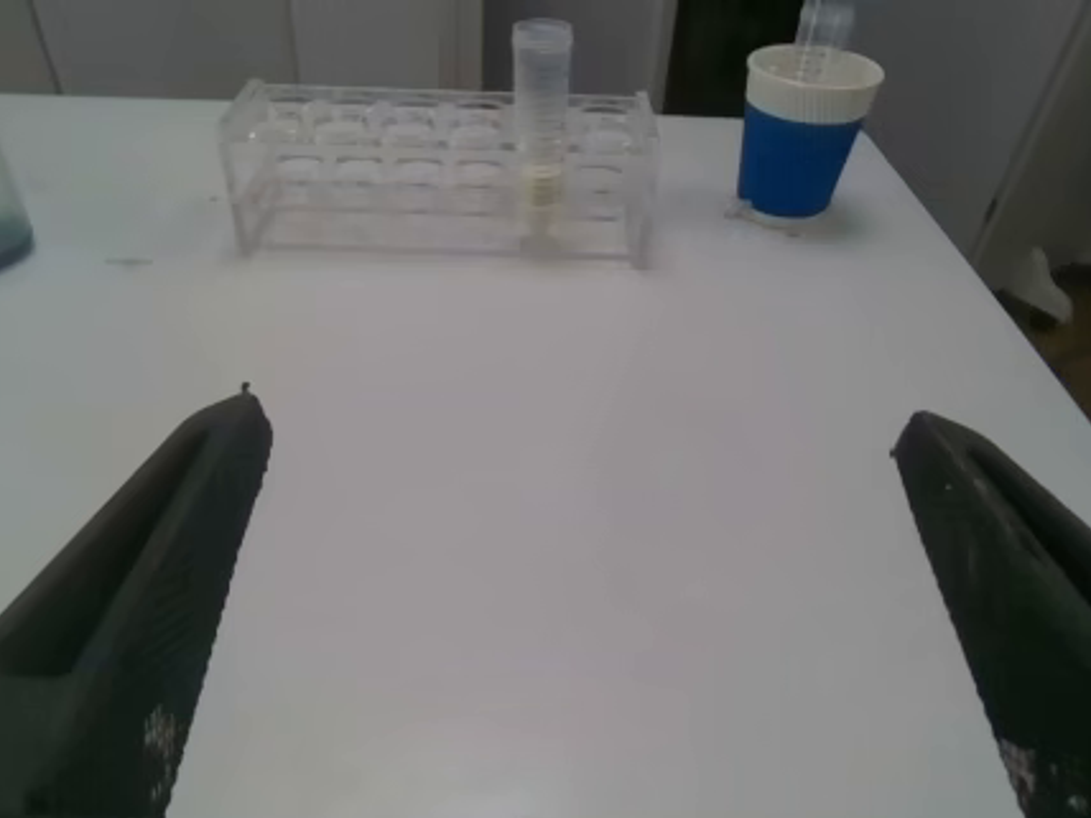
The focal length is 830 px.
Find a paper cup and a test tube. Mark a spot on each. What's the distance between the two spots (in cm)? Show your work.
Paper cup: pixel (806, 115), depth ≈ 47.2 cm
Test tube: pixel (539, 54), depth ≈ 42.7 cm
Gap in the image plane ≈ 15.5 cm
Depth gap = 47.2 − 42.7 = 4.5 cm
Total distance = √(gap in the image plane² + depth gap²) = √(15.5² + 4.5²) = 16.1 cm
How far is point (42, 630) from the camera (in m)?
0.076
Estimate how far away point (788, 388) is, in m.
0.396
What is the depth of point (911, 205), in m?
0.547
